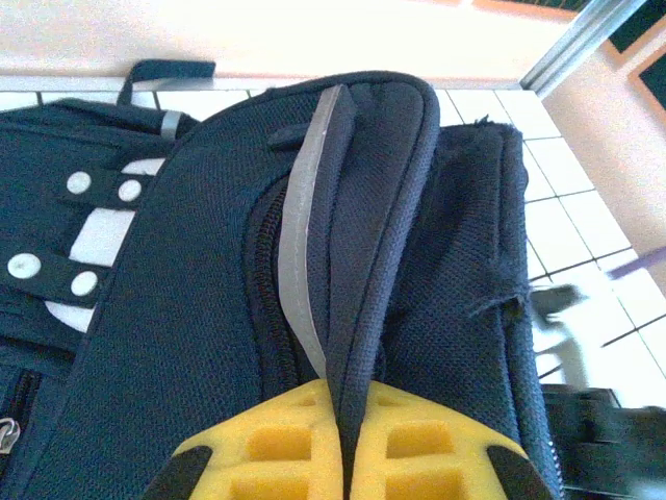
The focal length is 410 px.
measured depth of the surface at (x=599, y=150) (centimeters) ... 66.2
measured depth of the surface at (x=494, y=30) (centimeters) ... 58.1
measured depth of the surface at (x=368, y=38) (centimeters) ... 50.8
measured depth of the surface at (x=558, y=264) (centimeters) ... 52.5
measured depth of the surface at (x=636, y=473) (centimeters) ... 17.1
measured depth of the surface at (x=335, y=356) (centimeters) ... 8.0
